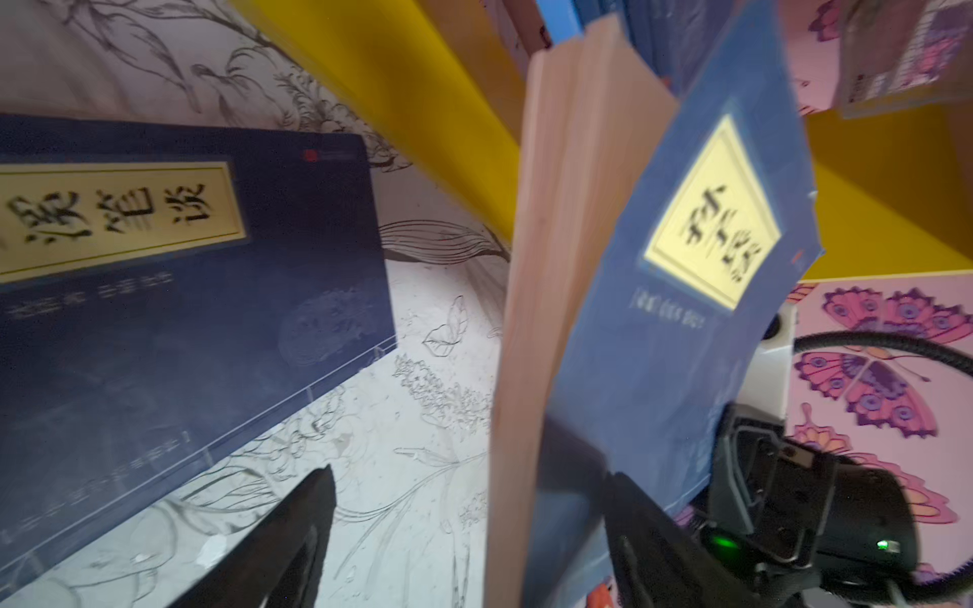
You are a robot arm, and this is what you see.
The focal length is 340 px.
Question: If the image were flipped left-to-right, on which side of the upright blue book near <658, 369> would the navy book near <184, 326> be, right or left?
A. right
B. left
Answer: A

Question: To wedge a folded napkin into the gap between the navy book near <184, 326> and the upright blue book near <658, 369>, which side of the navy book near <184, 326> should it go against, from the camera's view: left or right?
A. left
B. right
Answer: B

